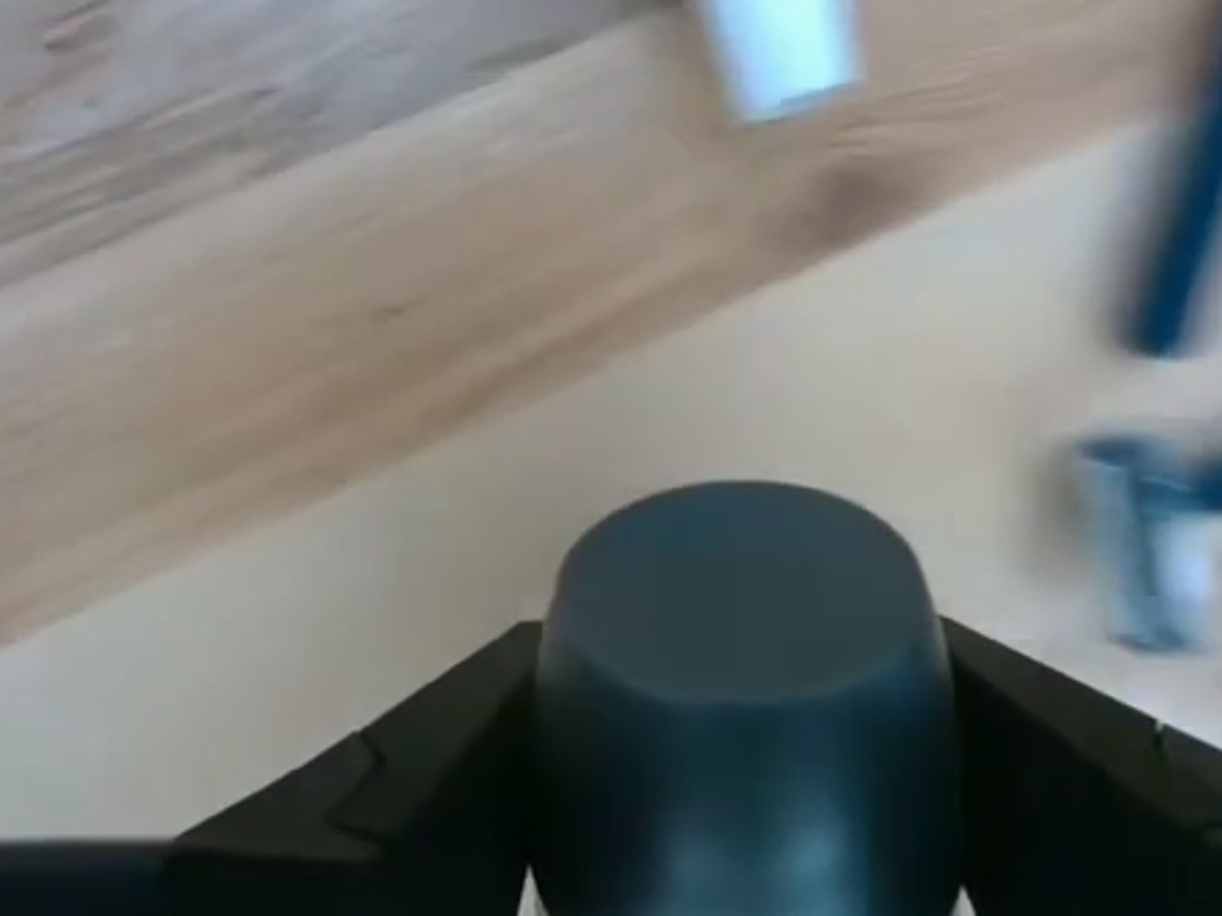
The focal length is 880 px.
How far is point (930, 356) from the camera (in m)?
0.150
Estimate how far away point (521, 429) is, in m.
0.138
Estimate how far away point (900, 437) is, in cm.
15.3
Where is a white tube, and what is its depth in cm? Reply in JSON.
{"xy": [787, 47], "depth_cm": 10.9}
